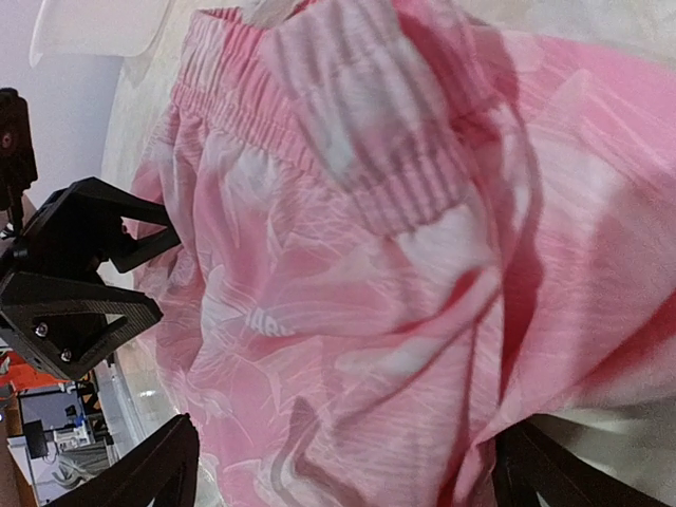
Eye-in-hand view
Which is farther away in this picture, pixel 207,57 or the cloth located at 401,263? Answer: That's pixel 207,57.
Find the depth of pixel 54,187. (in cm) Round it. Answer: The depth is 58 cm.
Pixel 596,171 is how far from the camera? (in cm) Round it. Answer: It's about 7 cm away.
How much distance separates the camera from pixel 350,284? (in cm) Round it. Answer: That's 8 cm.
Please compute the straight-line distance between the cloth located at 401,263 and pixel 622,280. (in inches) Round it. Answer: Best guess: 2 in.
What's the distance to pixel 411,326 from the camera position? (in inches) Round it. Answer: Maybe 3 in.
